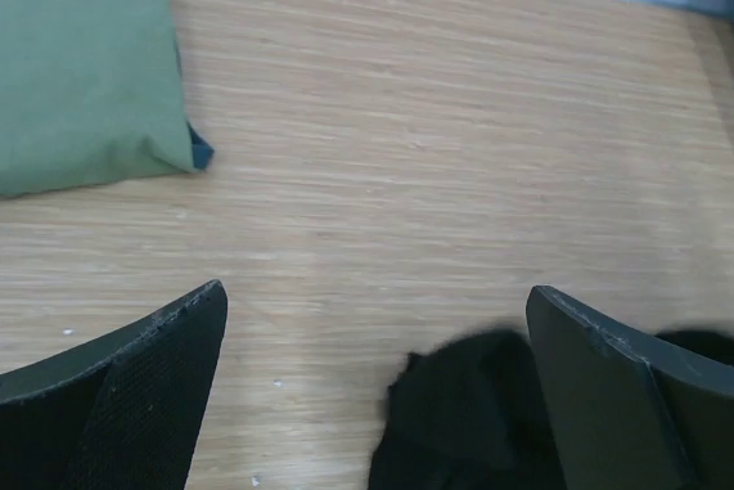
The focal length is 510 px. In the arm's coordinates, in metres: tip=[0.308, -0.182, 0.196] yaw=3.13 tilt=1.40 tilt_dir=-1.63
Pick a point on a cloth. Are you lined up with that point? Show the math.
Cloth: pixel (81, 94)
Where the gripper would land, going straight down: (309, 413)
Error right in the picture ≈ -0.162 m
Error up in the picture ≈ 0.176 m
Picture right, in the arm's axes = (cos(yaw), sin(yaw)) = (cos(3.13), sin(3.13)) = (-1.000, 0.012)
Picture up, in the arm's axes = (-sin(yaw), cos(yaw)) = (-0.012, -1.000)
Move = error right * picture right + error up * picture up = -0.162 * (-1.000, 0.012) + 0.176 * (-0.012, -1.000) = (0.160, -0.178) m
Goal = tip + move = (0.308, -0.182) + (0.160, -0.178) = (0.468, -0.360) m
Length of the move = sqrt(0.160^2 + (-0.178)^2) = 0.239 m
Lined up (within 0.02 m)? 0.239 >= 0.02, so no
